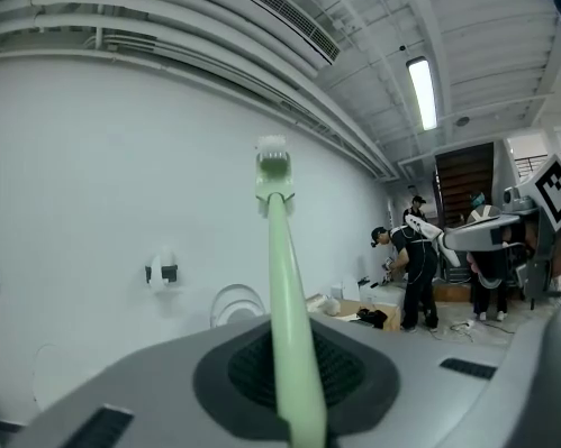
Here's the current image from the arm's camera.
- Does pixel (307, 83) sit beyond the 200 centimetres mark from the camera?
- No
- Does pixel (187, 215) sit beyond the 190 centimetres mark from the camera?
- No
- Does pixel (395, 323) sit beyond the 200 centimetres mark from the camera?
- No
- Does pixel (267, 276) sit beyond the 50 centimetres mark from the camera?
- Yes
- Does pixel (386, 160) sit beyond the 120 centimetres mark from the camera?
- Yes
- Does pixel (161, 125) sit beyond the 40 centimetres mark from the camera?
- Yes
